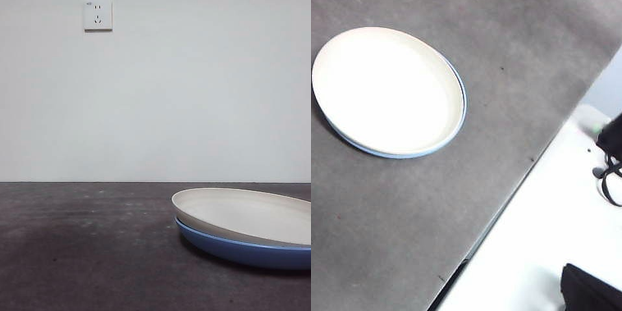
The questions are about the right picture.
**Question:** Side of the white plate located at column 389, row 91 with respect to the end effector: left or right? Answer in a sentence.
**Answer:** Pretty sure it's left.

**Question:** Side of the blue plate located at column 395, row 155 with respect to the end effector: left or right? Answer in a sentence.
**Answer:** Pretty sure it's left.

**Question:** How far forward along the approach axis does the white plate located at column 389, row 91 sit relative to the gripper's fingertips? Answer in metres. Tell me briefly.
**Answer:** 0.43 m more.

